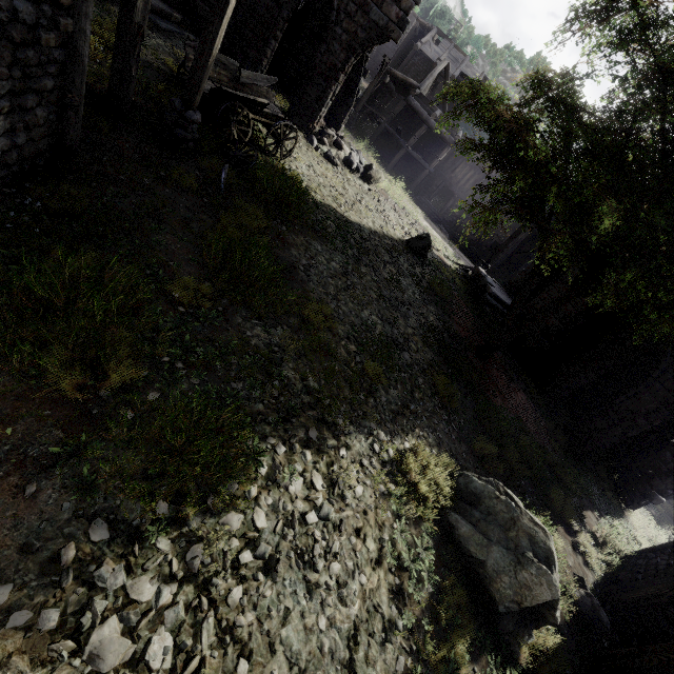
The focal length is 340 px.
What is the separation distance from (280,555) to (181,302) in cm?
367

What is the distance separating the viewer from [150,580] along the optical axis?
2.95 meters

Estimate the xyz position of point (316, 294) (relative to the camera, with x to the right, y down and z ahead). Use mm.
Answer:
(-467, -970, 7668)

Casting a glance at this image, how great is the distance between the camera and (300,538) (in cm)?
398

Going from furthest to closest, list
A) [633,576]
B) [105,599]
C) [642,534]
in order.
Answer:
[642,534] > [633,576] > [105,599]

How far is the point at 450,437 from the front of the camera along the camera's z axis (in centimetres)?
744

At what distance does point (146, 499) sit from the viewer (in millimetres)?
3070

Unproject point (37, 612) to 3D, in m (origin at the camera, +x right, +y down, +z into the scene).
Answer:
(-2.23, 2.05, 2.51)

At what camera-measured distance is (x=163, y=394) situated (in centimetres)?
392

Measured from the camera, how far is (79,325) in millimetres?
3562

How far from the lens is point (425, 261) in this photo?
15.5 metres

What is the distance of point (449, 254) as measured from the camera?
21250 millimetres

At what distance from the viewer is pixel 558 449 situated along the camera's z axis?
11.7 meters

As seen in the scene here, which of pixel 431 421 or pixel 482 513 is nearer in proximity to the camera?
pixel 482 513

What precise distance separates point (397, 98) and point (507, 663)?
145 ft

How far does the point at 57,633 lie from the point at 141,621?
555 mm

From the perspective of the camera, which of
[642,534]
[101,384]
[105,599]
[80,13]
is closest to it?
[105,599]

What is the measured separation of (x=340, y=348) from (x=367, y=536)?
11.3 feet

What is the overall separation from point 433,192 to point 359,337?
82.0 ft

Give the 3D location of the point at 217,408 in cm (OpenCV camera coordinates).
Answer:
(-154, 91, 433)

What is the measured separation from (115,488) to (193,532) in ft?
2.82

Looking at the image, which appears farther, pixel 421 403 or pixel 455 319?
pixel 455 319

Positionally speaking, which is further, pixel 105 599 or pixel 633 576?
pixel 633 576
